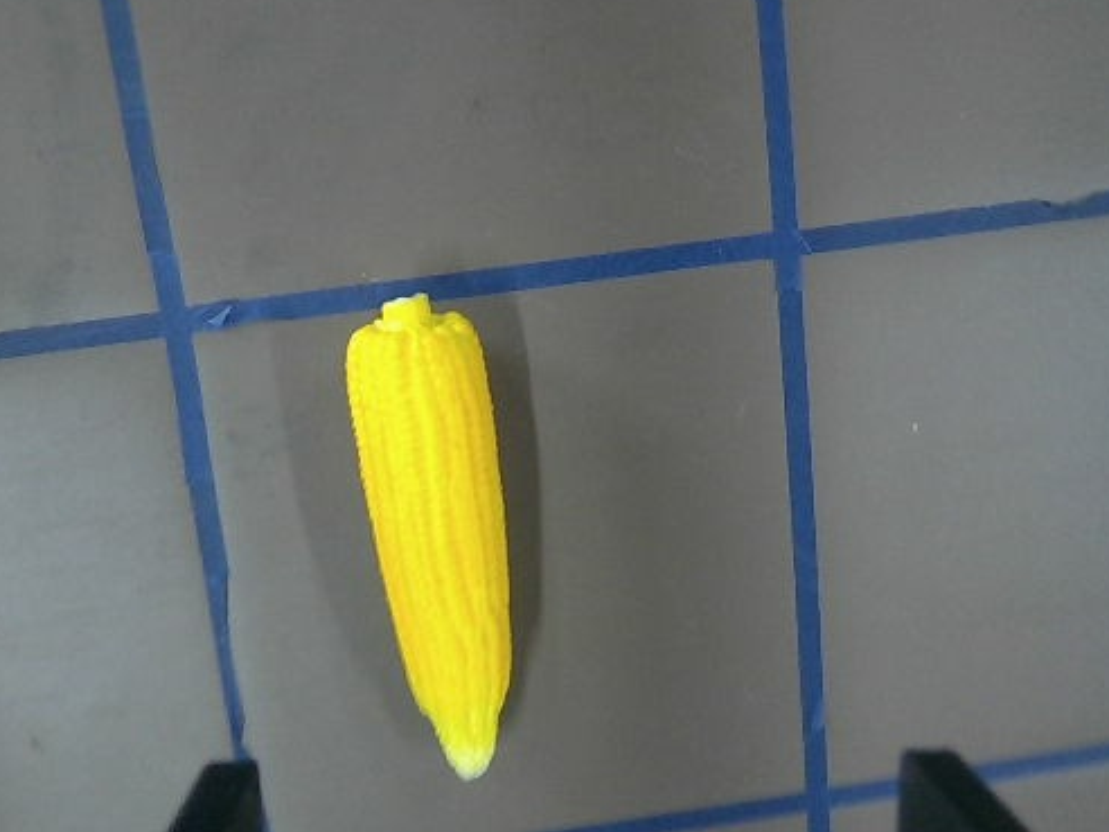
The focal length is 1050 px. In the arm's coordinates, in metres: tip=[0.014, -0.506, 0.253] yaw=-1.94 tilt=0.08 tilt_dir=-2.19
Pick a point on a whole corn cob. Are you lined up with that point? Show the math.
Whole corn cob: at (418, 388)
Spot straight below the gripper: (487, 490)
Error right in the picture ≈ -0.023 m
Error up in the picture ≈ 0.038 m
Picture right, in the arm's axes = (cos(yaw), sin(yaw)) = (cos(-1.94), sin(-1.94)) = (-0.361, -0.933)
Picture up, in the arm's axes = (-sin(yaw), cos(yaw)) = (0.933, -0.361)
Move = error right × picture right + error up × picture up = -0.023 × (-0.361, -0.933) + 0.038 × (0.933, -0.361) = (0.044, 0.008) m
Target = tip + move = (0.014, -0.506) + (0.044, 0.008) = (0.058, -0.498) m
Distance to move = √(0.044² + 0.008²) = 0.045 m
Lined up (within 0.02 m)? 0.045 ≥ 0.02, so no
